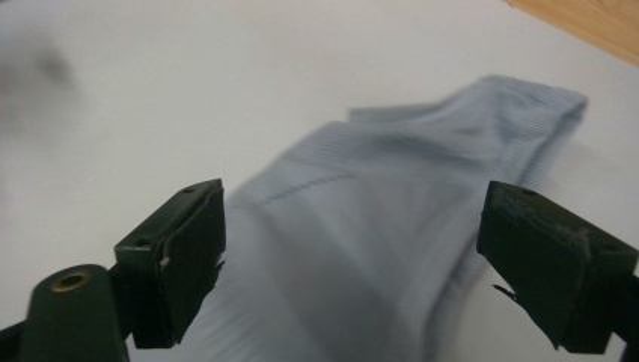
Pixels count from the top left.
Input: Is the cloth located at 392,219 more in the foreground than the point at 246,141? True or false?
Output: True.
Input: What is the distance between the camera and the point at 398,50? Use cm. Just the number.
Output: 25.3
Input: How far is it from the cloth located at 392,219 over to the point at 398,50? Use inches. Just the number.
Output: 5.7
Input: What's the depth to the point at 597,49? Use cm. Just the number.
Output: 23.0
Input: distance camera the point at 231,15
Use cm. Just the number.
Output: 30.2
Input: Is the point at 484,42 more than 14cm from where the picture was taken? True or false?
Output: True.
